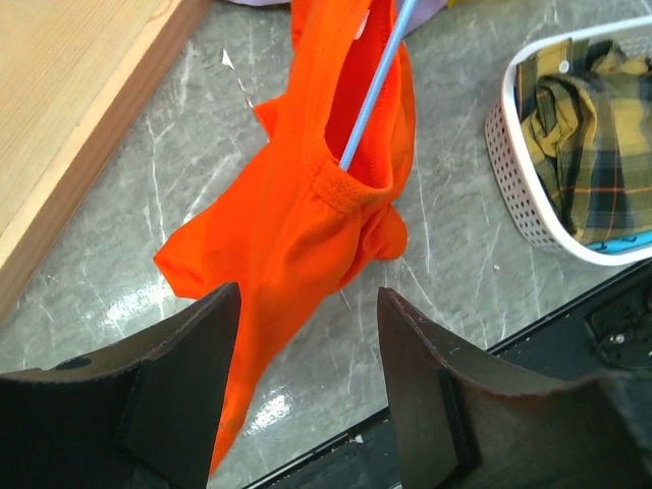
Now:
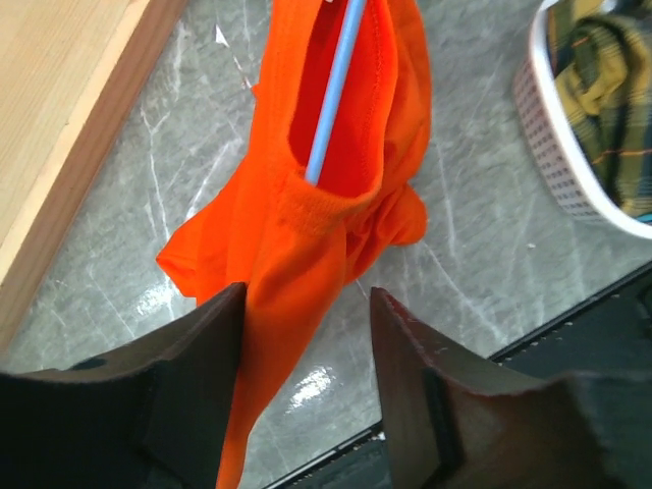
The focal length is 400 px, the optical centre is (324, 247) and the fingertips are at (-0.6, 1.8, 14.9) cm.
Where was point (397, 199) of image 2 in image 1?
[382, 216]
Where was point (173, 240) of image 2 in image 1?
[171, 241]
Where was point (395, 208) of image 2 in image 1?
[381, 225]
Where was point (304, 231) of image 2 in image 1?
[333, 206]
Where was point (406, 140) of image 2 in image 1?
[395, 162]
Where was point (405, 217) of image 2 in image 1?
[389, 234]
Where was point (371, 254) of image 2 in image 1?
[358, 263]
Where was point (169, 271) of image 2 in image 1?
[165, 270]
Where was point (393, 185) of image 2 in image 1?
[383, 202]
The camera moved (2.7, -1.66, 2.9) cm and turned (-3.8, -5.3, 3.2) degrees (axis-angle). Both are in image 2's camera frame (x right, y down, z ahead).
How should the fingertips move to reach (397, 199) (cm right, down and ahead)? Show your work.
Same point in image 1: (382, 216)
Lens distortion: small
Without the rotation = (382, 216) rotated by (3.8, 5.3, -3.2) degrees = (418, 184)
Shift in x = 418 - 397 = 21 px
Pixels from centre = 418 - 324 = 94 px
Depth = (focal length × move right - pixels from centre × move ahead) / shift = (400 × 2.7 - 94 × 2.9) / 21 = (1080 - 272.6) / 21 = 807.4 / 21 = 38.4 cm
Right of the camera = (x - centre x) × depth / focal length = (397 - 324) × 38.4 / 400 = 7.0 cm
Down from the camera = (y - centre y) × depth / focal length = (199 - 247) × 38.4 / 400 = -4.6 cm
From the fingertips = (right, down, depth) - fingertips = (7.0, -4.6, 38.4) - (-0.6, 1.8, 14.9) = (7.6, -6.4, 23.5) cm
Between the fingers? no
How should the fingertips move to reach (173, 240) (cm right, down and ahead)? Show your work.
Same point in image 1: (171, 241)
Lens distortion: small
Without the rotation = (171, 241) rotated by (3.8, 5.3, -3.2) degrees = (211, 222)
Shift in x = 211 - 173 = 38 px
Pixels from centre = 211 - 324 = -113 px
Depth = (focal length × move right - pixels from centre × move ahead) / shift = (400 × 2.7 - (-113) × 2.9) / 38 = (1080 - (-327.7)) / 38 = 1407.7 / 38 = 37.0 cm
Right of the camera = (x - centre x) × depth / focal length = (173 - 324) × 37.0 / 400 = -14.0 cm
Down from the camera = (y - centre y) × depth / focal length = (240 - 247) × 37.0 / 400 = -0.6 cm
From the fingertips = (right, down, depth) - fingertips = (-14.0, -0.6, 37.0) - (-0.6, 1.8, 14.9) = (-13.4, -2.4, 22.1) cm
Between the fingers? no
